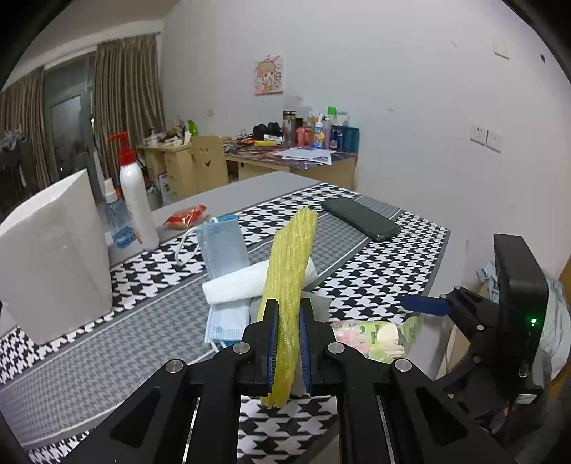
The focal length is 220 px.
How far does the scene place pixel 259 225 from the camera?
386 mm

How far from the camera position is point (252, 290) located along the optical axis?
0.210 metres

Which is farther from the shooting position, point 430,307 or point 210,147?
point 210,147

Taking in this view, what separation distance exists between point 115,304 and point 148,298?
0.175 ft

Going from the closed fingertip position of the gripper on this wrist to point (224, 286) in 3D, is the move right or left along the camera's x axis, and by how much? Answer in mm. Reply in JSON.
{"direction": "left", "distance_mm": 62}

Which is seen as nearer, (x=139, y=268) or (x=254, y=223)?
(x=139, y=268)

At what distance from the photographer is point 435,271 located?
11.22 inches

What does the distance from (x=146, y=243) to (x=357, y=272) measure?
327 millimetres

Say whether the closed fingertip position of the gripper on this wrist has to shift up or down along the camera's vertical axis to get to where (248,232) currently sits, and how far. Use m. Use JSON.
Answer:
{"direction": "up", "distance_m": 0.062}

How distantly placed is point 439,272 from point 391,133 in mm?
958

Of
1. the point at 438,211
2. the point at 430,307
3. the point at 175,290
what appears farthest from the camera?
the point at 438,211

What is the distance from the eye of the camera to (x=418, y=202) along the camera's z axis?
992mm

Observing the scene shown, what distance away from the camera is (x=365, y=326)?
0.188 m

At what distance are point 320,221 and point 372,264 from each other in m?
0.141

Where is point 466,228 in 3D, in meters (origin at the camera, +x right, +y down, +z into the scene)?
(0.921, -0.103, 0.848)

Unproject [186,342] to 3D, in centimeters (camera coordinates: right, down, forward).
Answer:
(-10.1, 9.5, 19.1)

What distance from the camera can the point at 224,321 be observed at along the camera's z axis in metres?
0.196

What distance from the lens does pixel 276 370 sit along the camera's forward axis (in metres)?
0.096

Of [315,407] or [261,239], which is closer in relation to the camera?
[315,407]

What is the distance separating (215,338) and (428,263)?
1.054 feet

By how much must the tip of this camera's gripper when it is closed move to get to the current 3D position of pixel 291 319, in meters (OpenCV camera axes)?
(0.002, 0.002, -0.021)

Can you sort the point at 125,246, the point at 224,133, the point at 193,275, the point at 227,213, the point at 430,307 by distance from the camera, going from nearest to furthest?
the point at 430,307, the point at 193,275, the point at 125,246, the point at 227,213, the point at 224,133

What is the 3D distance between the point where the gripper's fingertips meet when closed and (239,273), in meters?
0.099

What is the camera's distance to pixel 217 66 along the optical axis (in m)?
1.486

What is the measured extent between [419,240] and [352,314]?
0.239 m

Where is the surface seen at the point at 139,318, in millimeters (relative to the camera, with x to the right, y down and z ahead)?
(-174, 83, 207)

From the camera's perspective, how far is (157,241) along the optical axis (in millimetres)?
320
